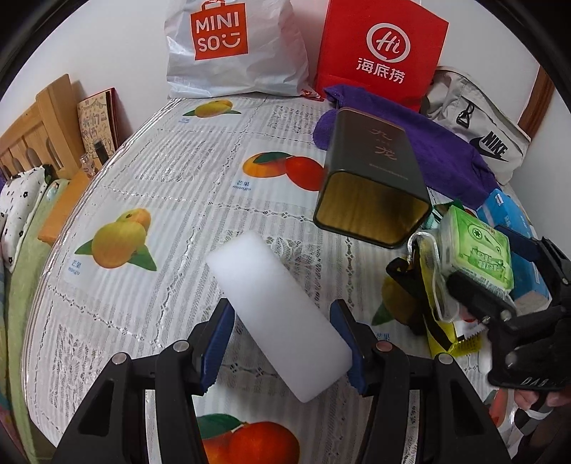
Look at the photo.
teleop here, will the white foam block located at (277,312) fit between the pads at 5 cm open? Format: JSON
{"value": true}
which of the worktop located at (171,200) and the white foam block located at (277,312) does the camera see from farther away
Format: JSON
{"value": "worktop"}
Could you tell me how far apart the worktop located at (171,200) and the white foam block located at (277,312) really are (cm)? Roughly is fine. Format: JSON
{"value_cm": 15}
